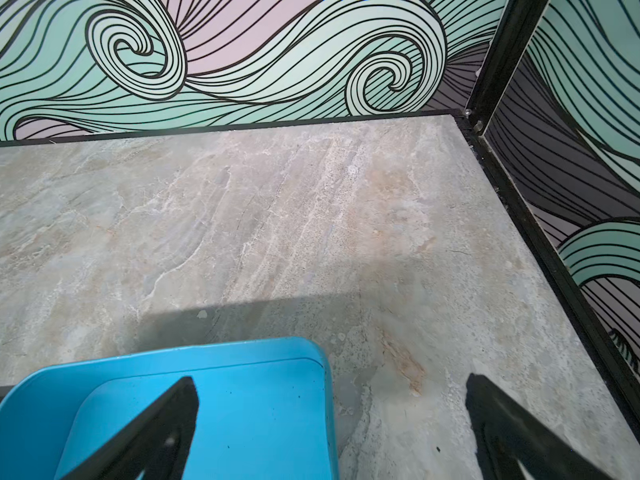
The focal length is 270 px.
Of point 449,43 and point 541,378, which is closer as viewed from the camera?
point 541,378

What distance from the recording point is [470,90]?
40.8cm

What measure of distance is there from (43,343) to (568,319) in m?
0.44

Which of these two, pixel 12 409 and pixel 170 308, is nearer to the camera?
pixel 12 409

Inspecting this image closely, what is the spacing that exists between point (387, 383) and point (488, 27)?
1.404 ft

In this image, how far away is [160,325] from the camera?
0.24m

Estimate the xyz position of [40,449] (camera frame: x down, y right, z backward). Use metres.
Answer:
(0.120, -0.172, -0.175)

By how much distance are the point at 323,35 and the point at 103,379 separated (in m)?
0.41

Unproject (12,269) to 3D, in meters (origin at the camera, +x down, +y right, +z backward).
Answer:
(0.026, -0.302, -0.278)

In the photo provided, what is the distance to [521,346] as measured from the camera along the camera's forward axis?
0.707 feet

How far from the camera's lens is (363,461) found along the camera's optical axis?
0.18 meters

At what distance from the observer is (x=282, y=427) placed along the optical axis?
0.629 feet

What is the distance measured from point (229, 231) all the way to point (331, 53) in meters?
0.26

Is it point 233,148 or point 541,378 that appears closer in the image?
point 541,378

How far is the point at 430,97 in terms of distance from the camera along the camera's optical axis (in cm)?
41.4

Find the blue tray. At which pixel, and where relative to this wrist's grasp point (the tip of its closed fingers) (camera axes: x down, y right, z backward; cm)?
(251, 407), offset (6.4, -5.2, -10.4)

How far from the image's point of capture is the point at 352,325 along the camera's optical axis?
0.23 metres

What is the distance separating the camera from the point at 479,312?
0.23 meters
